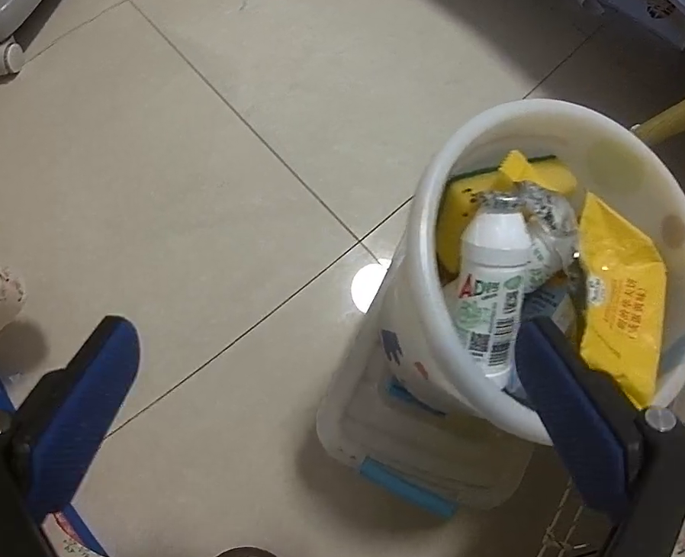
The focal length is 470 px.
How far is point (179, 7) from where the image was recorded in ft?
2.10

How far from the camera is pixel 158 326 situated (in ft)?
1.61

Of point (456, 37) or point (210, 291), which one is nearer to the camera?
point (210, 291)

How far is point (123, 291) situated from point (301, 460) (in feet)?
0.89

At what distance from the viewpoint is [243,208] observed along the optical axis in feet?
1.77

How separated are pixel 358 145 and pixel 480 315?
0.39 metres

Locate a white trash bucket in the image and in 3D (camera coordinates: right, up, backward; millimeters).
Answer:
[678, 204], at (203, 34, -228)

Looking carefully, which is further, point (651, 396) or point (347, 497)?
point (347, 497)

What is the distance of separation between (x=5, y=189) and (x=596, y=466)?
0.70 metres

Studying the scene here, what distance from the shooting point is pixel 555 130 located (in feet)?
0.82

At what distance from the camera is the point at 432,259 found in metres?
0.20

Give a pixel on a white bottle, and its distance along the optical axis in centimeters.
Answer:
(487,281), 22.8 centimeters

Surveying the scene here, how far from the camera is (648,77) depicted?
0.67 meters

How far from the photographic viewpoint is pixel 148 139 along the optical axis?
560 millimetres

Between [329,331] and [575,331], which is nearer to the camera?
[575,331]

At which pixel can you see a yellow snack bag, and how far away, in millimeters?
(623, 291), 221 millimeters

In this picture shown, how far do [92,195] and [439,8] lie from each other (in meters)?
0.61

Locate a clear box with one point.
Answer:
(421, 452)

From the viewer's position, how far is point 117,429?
45.3cm

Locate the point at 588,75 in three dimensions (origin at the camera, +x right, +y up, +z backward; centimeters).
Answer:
(41.6, 31.9, -65.1)

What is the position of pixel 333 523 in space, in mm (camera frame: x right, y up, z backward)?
(-7, -258, -445)
